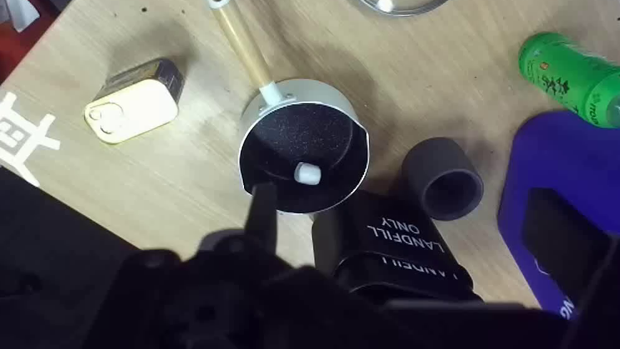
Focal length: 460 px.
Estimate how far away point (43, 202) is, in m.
1.583
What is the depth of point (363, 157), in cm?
58.2
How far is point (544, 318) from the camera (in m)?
0.093
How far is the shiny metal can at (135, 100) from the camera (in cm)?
51.2
